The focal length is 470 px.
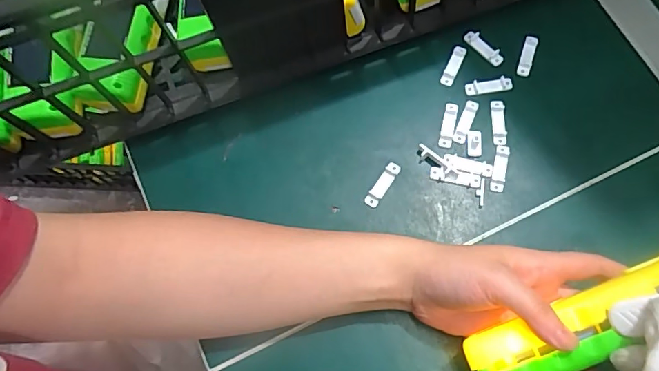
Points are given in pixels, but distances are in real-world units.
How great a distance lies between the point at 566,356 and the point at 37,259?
11.17 inches

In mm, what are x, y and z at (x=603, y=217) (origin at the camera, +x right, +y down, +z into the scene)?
(201, 23, 321)

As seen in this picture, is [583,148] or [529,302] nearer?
[529,302]

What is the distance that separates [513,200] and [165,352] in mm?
325

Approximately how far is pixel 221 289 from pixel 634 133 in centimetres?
31.8

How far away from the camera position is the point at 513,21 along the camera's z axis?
37.3 cm

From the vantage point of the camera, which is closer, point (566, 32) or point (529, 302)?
point (529, 302)

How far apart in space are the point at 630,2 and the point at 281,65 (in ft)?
1.002

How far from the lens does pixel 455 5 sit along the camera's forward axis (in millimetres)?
381

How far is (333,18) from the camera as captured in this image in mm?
343

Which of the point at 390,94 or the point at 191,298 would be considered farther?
the point at 390,94

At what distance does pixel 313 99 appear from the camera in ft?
1.227

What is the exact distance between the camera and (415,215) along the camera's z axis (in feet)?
1.099

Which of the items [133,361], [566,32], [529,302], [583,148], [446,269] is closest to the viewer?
[529,302]

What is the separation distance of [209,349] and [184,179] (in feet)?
0.403

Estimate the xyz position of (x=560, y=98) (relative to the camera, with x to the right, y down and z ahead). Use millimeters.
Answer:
(184, -69, 357)

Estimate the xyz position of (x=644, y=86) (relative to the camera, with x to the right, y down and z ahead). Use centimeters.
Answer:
(25.5, -8.1, 35.6)

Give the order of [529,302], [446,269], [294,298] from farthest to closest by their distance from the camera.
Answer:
[294,298] → [446,269] → [529,302]

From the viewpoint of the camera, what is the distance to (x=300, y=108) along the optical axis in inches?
14.65

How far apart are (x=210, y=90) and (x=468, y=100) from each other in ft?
0.646

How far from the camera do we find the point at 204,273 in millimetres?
276

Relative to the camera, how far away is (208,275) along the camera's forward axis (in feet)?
0.906

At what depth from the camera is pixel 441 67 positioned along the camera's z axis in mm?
369
